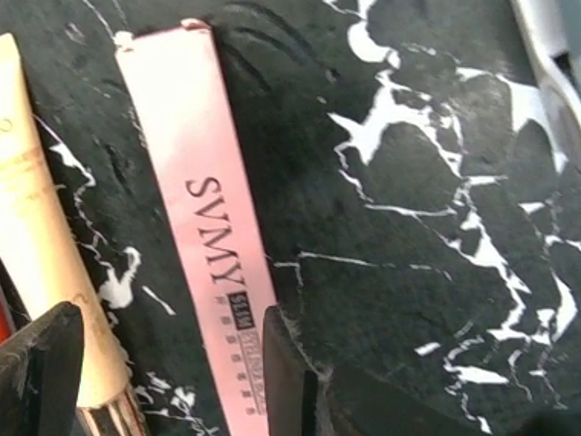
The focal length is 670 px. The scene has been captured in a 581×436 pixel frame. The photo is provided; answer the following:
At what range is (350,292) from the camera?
17.8cm

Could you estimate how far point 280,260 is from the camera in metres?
0.176

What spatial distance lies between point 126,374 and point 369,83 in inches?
3.99

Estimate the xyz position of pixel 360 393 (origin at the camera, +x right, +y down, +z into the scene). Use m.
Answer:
(0.009, 0.024, 0.092)

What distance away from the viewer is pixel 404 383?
189mm

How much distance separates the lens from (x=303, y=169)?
166 millimetres

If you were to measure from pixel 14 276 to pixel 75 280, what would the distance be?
0.016 metres

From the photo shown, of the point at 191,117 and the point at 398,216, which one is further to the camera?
the point at 398,216

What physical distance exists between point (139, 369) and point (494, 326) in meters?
0.099

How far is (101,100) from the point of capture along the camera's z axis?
0.525ft

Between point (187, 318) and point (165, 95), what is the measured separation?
68 millimetres

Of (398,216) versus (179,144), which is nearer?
(179,144)

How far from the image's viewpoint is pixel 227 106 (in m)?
0.146

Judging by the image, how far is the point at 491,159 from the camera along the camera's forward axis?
0.163m

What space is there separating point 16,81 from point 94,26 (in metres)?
0.023

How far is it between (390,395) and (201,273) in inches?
3.05

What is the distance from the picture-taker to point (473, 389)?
0.620 ft

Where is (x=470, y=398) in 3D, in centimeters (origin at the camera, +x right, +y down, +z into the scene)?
(4.9, 5.0, 19.0)

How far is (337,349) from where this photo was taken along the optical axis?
0.186 m

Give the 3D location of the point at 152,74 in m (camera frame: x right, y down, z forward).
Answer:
(-0.030, -0.031, 0.142)
